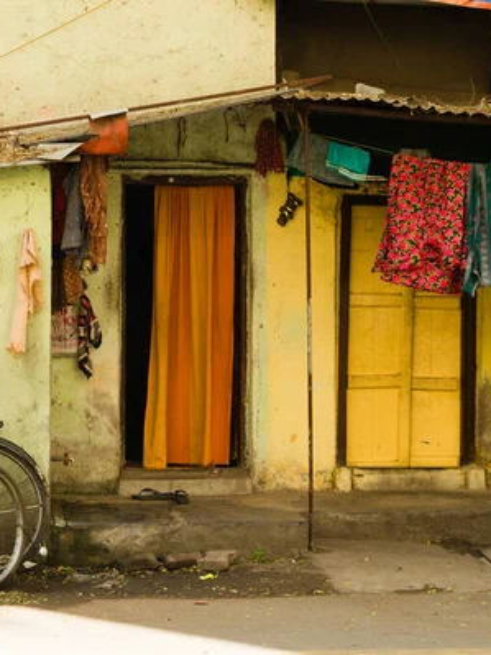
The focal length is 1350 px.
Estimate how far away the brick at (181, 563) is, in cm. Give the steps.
Endpoints: (162, 562), (198, 560)
True span ≈ 25.0 cm
Span in pixels = sqrt((198 - 162)^2 + (562 - 560)^2) = 36 px
Depth = focal length * true span / span in pixels = 1350 * 25.0 / 36 = 937.5 cm
